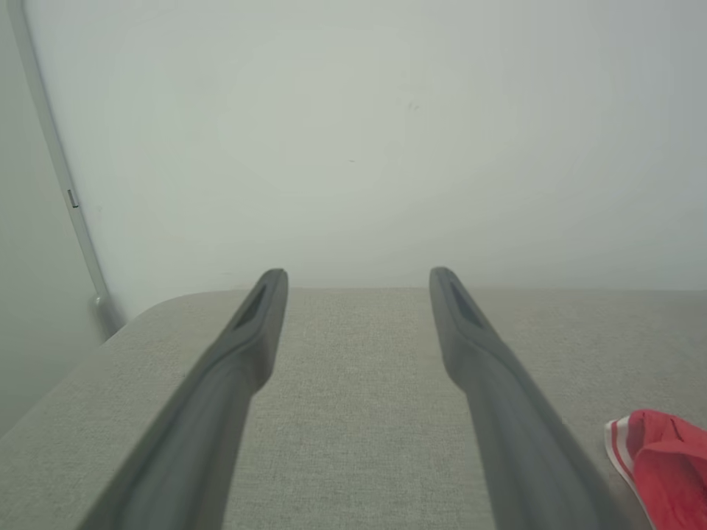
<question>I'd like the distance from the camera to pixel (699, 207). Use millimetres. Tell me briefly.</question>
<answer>From the viewpoint of this photo, pixel (699, 207) is 620 millimetres away.</answer>
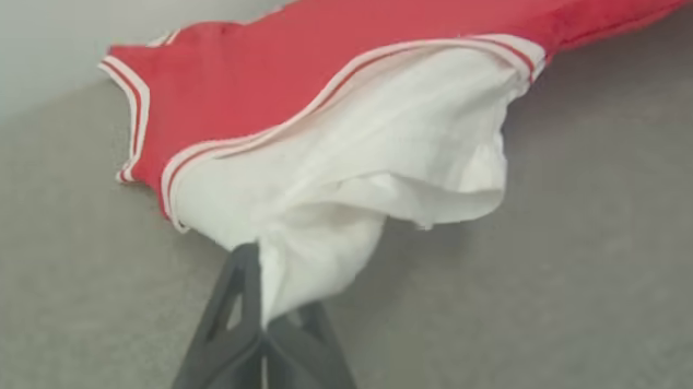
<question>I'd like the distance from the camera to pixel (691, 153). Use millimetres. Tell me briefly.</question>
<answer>From the viewpoint of this photo, pixel (691, 153) is 256 millimetres away.</answer>
